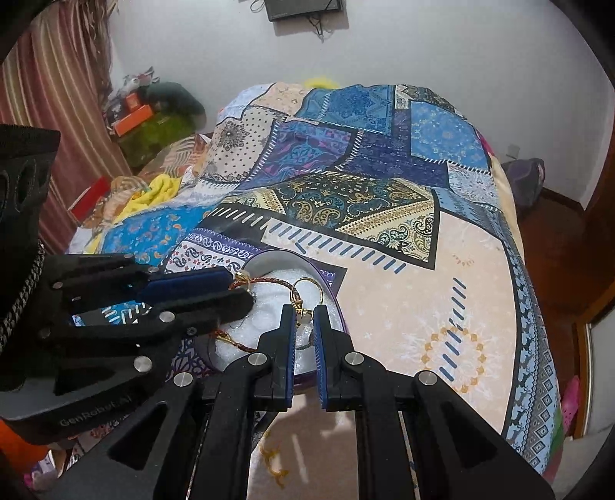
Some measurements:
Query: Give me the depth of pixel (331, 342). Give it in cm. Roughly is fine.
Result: about 9 cm
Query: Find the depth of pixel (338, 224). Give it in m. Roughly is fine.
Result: about 0.22 m
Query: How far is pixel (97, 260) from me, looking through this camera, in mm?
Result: about 106 mm
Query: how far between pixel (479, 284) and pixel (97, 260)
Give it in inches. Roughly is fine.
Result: about 11 in
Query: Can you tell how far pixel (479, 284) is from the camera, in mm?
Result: about 165 mm
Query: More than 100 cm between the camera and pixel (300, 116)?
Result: no
